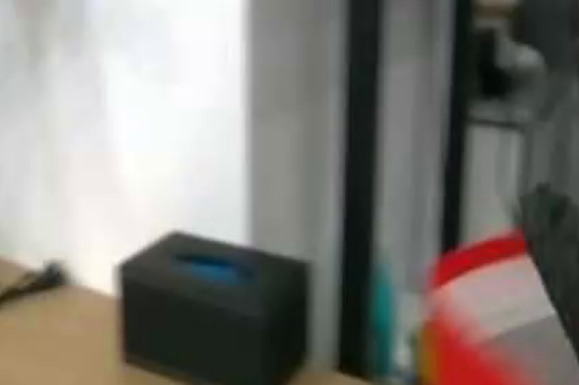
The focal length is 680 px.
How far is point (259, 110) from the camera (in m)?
0.834
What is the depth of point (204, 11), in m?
0.816
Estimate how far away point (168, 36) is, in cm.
85.4
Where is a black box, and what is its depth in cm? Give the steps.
Location: (214, 313)
Edge pixels: (121, 297), (307, 341)
Apparent size = sqrt((307 - 121)^2 + (341 - 297)^2) = 191 px
True size ≈ 22.3 cm
Distance from the camera = focal length * true size / apparent size = 680 * 22.3 / 191 = 79.4 cm
